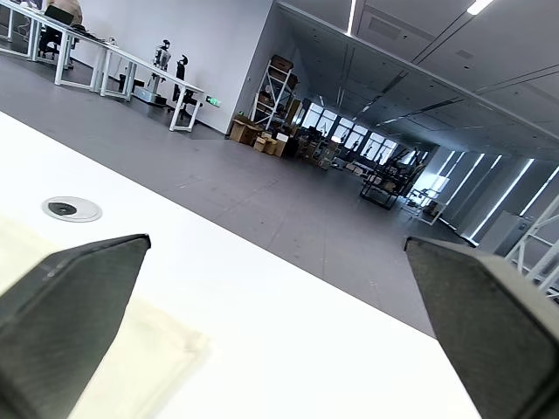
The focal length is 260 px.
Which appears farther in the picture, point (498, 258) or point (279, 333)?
point (279, 333)

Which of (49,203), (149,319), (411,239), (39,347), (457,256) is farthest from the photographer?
(49,203)

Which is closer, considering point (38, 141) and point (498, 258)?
point (498, 258)

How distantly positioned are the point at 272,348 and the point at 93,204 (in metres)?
0.292

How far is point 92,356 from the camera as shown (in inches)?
2.65

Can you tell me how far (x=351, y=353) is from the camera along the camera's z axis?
307 mm

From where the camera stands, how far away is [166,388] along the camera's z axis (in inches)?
7.59

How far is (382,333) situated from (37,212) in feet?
1.469

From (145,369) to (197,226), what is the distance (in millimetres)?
240

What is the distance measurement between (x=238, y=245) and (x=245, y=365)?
7.92 inches

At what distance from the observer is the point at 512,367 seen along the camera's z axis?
52 mm

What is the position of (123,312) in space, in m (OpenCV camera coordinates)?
(-0.050, 0.028, 0.086)

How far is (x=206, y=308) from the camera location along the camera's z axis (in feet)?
0.904

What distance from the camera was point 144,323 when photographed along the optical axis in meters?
0.230

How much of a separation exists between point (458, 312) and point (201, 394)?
0.197 meters

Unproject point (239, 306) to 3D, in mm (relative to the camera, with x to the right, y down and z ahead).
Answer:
(-43, 92, 297)

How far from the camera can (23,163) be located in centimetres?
35.9

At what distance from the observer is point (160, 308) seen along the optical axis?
250 millimetres

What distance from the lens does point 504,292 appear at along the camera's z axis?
54mm

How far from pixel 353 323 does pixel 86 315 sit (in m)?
0.349

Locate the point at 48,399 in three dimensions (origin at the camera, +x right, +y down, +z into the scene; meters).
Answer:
(-0.045, 0.034, 0.051)

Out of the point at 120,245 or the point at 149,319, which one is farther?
the point at 149,319

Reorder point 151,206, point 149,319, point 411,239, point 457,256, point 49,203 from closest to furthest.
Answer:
1. point 457,256
2. point 411,239
3. point 149,319
4. point 49,203
5. point 151,206
